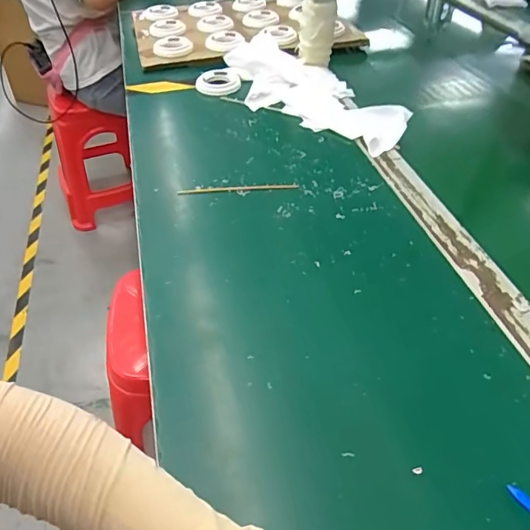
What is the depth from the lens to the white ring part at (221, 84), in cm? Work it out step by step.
Edge pixels: (195, 85), (241, 81)
Physical span across the line of sight ≈ 7.7 cm
Apparent span = √((241 − 195)² + (85 − 81)²) = 46 px
Focal length ≈ 450 px
Depth = focal length × physical span ÷ apparent span = 450 × 7.7 ÷ 46 = 75.3 cm
